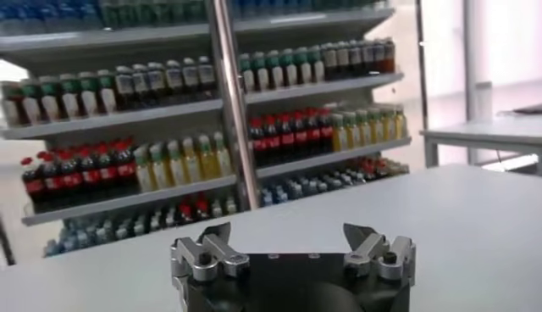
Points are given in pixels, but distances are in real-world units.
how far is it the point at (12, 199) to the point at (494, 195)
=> 219.2 cm
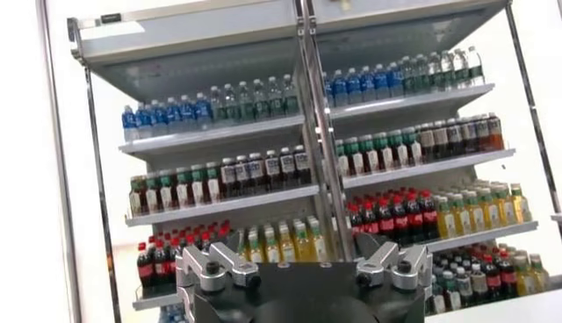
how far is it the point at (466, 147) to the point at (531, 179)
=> 100.5 cm
